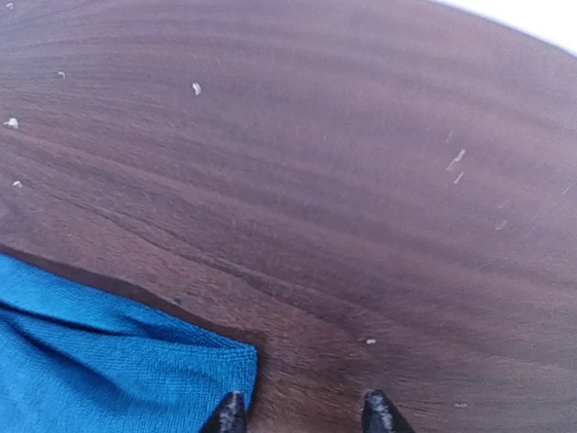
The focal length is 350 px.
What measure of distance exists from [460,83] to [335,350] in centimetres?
16.0

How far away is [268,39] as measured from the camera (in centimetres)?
19.0

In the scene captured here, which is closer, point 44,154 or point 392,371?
point 392,371

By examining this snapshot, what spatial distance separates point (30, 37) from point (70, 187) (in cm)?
18.4

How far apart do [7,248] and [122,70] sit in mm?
126

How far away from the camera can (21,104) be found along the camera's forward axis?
0.186m

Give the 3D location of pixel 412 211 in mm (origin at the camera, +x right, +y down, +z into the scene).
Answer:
(56, -2, 149)

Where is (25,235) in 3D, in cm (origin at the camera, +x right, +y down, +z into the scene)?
(-14.3, 0.9, 15.2)

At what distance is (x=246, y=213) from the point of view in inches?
5.97

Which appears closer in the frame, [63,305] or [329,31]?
[63,305]

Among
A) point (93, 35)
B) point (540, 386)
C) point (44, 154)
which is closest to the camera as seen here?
point (540, 386)

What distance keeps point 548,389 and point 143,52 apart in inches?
11.48

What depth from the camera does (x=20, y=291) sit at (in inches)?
5.34

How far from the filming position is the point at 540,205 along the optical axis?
0.148m

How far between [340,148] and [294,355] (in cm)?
9.5

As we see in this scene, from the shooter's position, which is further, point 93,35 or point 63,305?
point 93,35

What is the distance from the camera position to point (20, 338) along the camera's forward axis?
12.8 cm

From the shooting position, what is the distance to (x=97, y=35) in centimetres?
20.4

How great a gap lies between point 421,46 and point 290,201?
131mm

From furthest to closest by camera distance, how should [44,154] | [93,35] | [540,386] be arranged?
1. [93,35]
2. [44,154]
3. [540,386]

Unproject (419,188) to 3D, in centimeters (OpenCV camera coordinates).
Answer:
(6.0, -1.3, 15.3)

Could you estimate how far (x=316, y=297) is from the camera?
138 mm

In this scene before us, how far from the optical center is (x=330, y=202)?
0.152m
